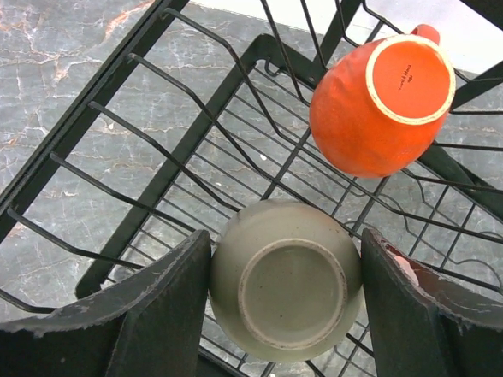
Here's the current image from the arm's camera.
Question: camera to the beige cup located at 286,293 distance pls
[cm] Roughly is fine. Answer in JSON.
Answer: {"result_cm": 12}

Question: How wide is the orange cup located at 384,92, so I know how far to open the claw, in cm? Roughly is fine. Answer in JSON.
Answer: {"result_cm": 7}

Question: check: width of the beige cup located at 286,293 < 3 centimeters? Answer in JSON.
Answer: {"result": false}

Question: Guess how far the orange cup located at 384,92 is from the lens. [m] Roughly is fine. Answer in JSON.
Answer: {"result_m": 0.15}

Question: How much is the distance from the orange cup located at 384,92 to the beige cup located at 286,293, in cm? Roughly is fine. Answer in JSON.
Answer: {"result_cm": 9}

